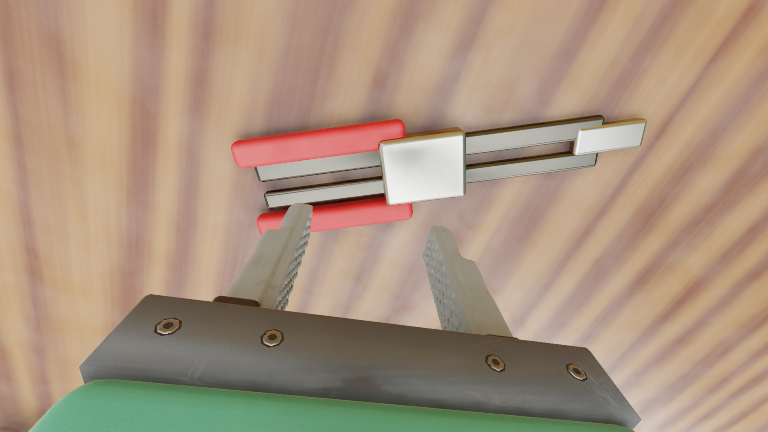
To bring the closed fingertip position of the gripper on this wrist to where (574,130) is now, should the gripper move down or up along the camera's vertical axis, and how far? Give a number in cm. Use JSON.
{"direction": "up", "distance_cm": 6.8}

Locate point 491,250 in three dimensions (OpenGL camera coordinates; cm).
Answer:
(9.3, -3.0, -27.5)

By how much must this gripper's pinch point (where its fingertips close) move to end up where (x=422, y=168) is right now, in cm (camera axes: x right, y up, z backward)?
(3.4, 4.1, -5.5)

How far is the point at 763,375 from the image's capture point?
371 mm

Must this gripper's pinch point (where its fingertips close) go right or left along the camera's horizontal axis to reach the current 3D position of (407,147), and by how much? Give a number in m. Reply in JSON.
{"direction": "right", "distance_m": 0.023}

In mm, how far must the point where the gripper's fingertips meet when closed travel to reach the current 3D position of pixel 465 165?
96

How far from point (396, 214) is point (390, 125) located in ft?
0.22

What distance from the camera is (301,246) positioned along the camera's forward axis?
133 millimetres

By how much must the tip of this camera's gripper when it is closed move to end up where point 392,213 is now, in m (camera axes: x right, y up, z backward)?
(0.014, 0.010, -0.074)

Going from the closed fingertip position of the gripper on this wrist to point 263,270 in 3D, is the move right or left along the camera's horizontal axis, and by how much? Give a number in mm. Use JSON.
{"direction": "left", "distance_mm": 33}

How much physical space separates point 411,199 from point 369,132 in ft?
0.18

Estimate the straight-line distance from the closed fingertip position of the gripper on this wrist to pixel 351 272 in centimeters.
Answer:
12.3

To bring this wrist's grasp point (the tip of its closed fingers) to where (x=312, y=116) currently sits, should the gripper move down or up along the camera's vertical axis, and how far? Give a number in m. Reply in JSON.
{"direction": "up", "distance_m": 0.077}

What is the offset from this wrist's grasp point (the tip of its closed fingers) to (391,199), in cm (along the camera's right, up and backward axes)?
(1.3, 2.0, -6.4)

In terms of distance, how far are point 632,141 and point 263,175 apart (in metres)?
0.27

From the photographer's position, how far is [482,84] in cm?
21.3

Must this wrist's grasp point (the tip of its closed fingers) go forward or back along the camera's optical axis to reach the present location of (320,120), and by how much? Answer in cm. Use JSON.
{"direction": "forward", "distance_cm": 5.5}

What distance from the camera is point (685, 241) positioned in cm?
27.9

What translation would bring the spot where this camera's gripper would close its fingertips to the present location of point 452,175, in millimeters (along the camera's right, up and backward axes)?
(55, 37, -58)

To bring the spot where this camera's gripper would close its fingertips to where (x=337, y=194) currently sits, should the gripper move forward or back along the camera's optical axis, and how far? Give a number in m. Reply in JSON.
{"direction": "forward", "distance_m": 0.072}
